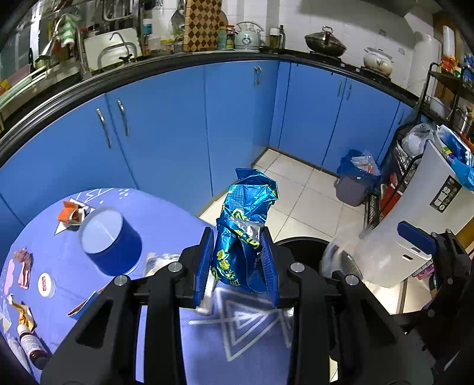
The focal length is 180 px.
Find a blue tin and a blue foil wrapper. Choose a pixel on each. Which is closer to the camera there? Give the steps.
Blue tin: at (111, 242), depth ≈ 15.5 cm
Blue foil wrapper: at (236, 265), depth ≈ 10.0 cm
Comparison: 10.0 < 15.5
Closer to the camera: blue foil wrapper
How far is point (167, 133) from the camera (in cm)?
55.5
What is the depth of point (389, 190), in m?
0.683
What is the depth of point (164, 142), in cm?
56.3
